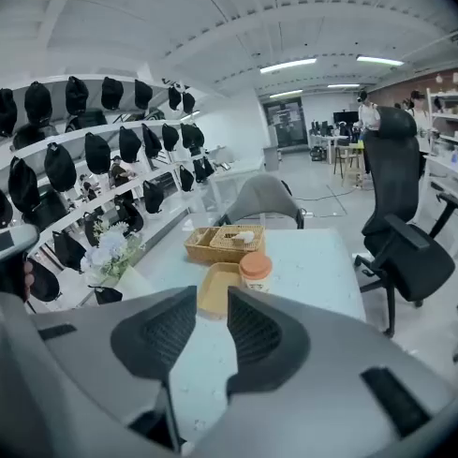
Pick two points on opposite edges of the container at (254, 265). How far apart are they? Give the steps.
Real size ≈ 8.0 cm
Edge pixels: (239, 269), (271, 273)
Apparent size = √((271 - 239)² + (273 - 269)²) = 32 px
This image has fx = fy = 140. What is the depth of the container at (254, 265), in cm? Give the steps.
Depth = focal length · real size / apparent size = 140 · 8.0 / 32 = 35.0 cm
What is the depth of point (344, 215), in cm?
144.2
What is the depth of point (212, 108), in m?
4.43
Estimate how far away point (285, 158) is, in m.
5.17
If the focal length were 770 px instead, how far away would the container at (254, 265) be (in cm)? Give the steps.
Depth = focal length · real size / apparent size = 770 · 8.0 / 32 = 192.5 cm
